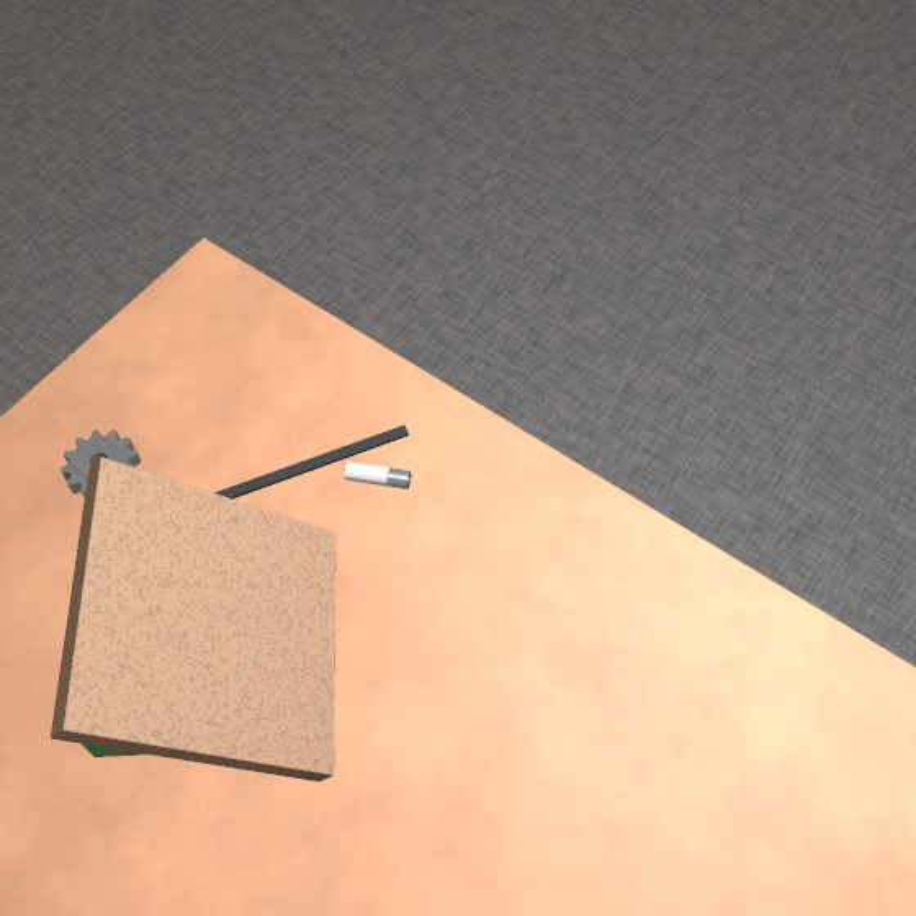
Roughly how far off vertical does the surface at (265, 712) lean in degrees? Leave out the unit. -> 49
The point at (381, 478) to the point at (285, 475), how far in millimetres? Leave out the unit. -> 77
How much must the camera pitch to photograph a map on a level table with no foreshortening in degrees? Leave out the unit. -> 31
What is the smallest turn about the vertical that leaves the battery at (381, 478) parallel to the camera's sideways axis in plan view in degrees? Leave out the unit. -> 10
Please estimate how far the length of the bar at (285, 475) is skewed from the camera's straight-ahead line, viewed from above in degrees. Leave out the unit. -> 67
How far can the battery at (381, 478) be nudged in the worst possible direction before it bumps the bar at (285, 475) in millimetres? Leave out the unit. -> 10
